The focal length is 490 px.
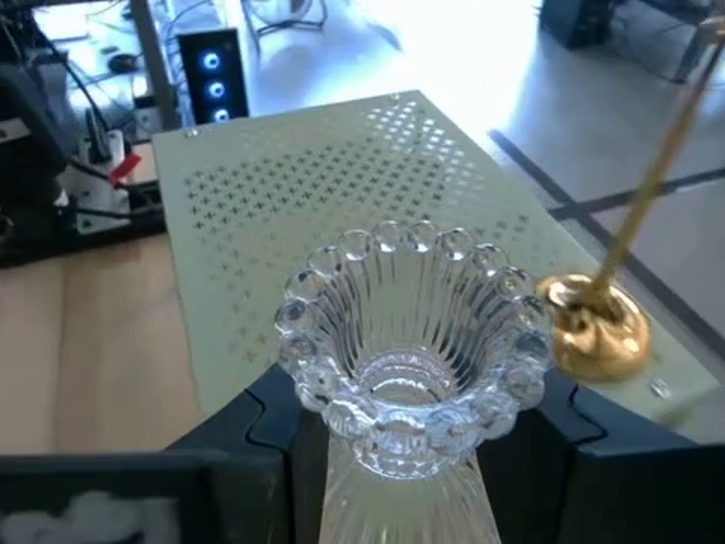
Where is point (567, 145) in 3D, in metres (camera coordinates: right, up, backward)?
(0.923, 0.569, -2.216)

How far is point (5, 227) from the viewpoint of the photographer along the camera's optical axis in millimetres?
485

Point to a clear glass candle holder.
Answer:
(407,355)

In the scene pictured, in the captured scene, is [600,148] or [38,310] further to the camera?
[600,148]

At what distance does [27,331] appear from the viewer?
42.7cm

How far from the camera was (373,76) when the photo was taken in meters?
2.67

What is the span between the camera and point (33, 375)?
15.57 inches

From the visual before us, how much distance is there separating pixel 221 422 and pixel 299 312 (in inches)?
0.89

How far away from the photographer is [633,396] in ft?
0.73

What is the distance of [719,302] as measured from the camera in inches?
62.02

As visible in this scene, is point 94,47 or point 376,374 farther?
point 94,47

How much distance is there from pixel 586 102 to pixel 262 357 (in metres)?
2.75

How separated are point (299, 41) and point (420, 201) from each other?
118.52 inches

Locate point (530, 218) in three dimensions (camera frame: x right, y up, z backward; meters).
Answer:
(0.106, 0.034, -0.312)

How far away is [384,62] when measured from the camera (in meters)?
2.81

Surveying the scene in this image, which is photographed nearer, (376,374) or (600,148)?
(376,374)

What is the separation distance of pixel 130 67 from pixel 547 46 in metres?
2.40

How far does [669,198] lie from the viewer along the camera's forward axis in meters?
1.96
